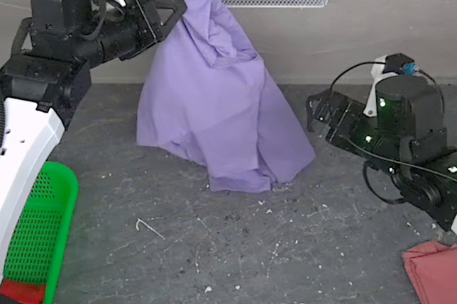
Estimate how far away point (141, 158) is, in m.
1.10
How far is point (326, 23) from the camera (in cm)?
115.4
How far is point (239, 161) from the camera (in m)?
0.93
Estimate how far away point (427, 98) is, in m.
0.56
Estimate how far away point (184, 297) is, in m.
0.90
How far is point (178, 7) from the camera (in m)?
0.70
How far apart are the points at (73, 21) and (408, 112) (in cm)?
37.9
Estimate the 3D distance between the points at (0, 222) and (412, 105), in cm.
43.4
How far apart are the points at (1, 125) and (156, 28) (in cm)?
21.7
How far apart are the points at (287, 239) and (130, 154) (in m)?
0.37
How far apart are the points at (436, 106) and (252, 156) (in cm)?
42.1
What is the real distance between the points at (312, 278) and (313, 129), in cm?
34.6
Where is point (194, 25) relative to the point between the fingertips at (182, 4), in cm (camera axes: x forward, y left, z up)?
-0.7, -1.6, -3.0
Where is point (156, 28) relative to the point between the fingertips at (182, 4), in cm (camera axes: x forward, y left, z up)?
-8.9, 2.8, -5.0
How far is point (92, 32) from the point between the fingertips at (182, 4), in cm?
16.1
